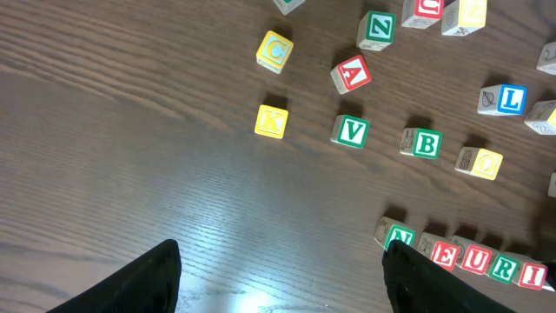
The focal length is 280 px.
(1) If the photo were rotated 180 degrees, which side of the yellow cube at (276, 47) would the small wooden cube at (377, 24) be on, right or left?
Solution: Left.
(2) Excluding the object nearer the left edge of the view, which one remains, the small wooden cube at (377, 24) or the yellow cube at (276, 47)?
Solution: The small wooden cube.
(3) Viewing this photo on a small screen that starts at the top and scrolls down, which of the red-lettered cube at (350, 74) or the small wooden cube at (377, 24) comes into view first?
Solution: The small wooden cube.
